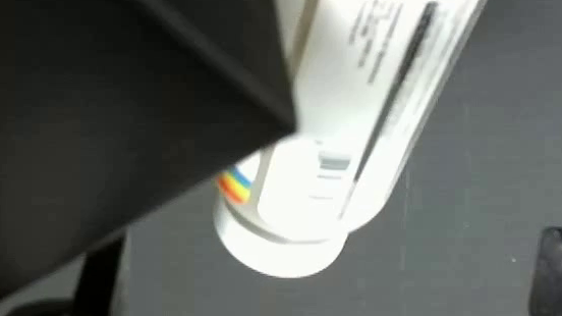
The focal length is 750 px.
How far into the scene is the bottle at (x=358, y=61), counting from the camera? In centimeters, please. -> 15.5 cm
Please report the distance between the lens and the point at (x=435, y=7). In centimeters, please. -> 14.8 cm
How long would a straight line from the point at (x=271, y=98) to the bottle at (x=358, y=61) be? In centimeters, please. -> 7.0 cm
What's the depth to the point at (x=418, y=171)? In centimeters, please. -> 26.5 cm
